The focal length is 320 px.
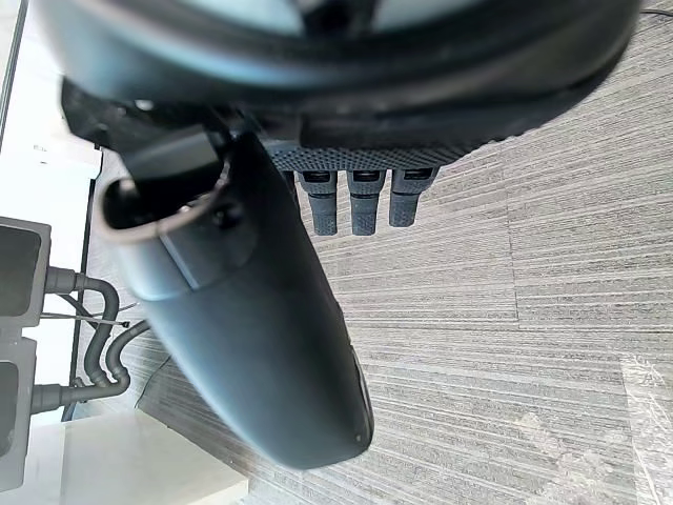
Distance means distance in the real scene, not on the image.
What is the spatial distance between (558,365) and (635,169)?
332 millimetres

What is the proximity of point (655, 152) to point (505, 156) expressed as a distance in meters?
0.217

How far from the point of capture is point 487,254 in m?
0.630

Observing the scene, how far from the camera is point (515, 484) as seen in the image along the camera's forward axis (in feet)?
1.882

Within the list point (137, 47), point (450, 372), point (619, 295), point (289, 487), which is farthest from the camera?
point (289, 487)

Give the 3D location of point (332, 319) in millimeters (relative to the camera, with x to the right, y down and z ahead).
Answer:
(-2, 14, 73)

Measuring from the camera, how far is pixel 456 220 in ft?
2.224

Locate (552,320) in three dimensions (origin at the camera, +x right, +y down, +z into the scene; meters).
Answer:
(0.363, 0.107, 0.549)

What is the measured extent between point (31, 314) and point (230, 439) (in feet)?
2.480

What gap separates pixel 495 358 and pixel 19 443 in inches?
43.82

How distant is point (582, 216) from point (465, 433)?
0.463 m

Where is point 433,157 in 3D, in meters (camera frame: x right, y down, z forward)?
(0.023, -0.026, 0.080)

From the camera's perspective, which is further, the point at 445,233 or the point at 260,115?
the point at 445,233

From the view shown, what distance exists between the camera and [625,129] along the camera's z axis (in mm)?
490

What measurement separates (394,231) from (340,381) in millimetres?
729

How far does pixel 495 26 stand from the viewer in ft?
0.145

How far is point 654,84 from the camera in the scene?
465 mm

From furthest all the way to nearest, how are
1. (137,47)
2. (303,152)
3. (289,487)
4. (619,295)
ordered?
1. (289,487)
2. (619,295)
3. (303,152)
4. (137,47)

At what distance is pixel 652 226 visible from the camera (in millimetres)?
462

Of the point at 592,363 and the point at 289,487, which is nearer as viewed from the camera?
the point at 592,363

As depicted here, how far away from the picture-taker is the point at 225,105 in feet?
0.169

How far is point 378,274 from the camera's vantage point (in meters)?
0.815

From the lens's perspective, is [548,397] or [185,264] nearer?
[185,264]
